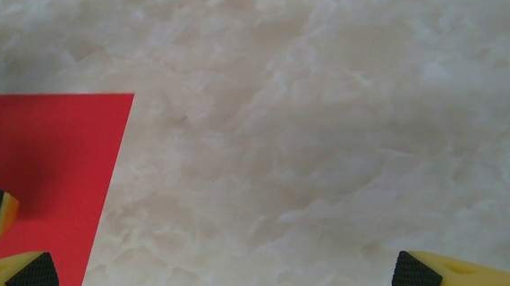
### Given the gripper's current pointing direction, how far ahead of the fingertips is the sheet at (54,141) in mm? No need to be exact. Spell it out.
Two hundred fourteen millimetres

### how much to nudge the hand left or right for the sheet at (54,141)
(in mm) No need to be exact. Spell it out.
Left: one hundred fifty-three millimetres

